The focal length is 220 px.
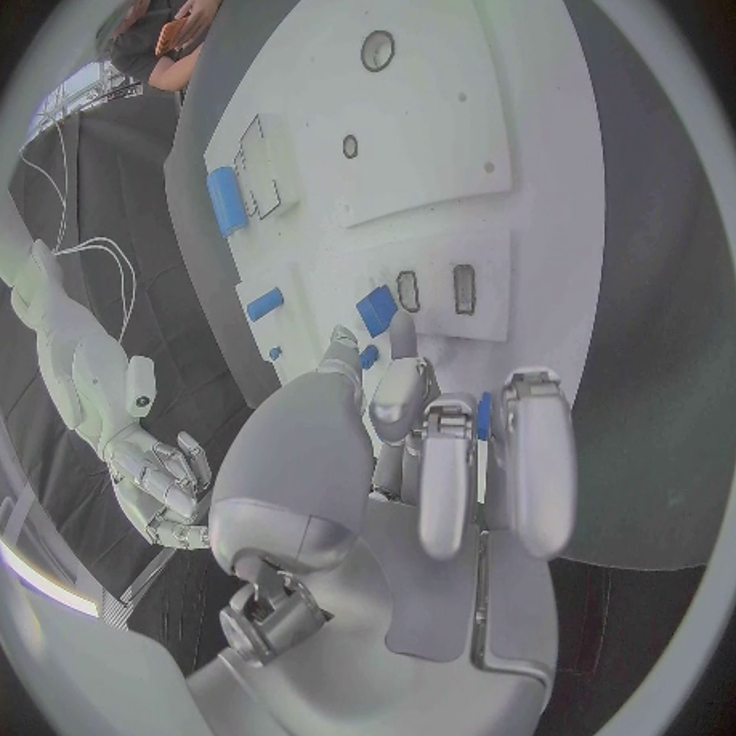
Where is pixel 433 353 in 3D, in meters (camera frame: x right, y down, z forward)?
(0.048, -0.009, 0.155)

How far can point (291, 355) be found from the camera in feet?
0.845

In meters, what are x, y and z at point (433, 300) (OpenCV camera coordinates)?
(0.041, -0.034, 0.130)

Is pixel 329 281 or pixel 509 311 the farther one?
pixel 329 281

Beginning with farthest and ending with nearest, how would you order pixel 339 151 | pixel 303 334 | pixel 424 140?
pixel 303 334, pixel 339 151, pixel 424 140

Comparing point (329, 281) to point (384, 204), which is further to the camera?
point (329, 281)

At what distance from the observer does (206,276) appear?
38.0cm

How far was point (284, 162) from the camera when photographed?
14.0 cm

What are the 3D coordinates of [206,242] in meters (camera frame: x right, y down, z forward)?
(-0.304, -0.191, 0.316)

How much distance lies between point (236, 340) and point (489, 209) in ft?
1.530

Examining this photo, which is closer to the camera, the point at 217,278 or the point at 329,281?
the point at 329,281

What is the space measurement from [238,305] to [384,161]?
1.068ft

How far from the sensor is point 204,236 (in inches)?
12.30

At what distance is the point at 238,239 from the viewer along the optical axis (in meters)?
0.241

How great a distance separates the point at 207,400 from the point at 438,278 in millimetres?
1175

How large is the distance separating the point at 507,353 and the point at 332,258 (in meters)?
0.142

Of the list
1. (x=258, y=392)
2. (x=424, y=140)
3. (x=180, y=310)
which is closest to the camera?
(x=424, y=140)

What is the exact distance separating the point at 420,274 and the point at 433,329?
0.099 ft

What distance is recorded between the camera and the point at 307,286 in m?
0.201

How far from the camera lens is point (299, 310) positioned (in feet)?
0.683

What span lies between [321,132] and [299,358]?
0.621ft

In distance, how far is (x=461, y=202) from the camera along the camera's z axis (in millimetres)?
100

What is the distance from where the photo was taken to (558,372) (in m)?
0.105
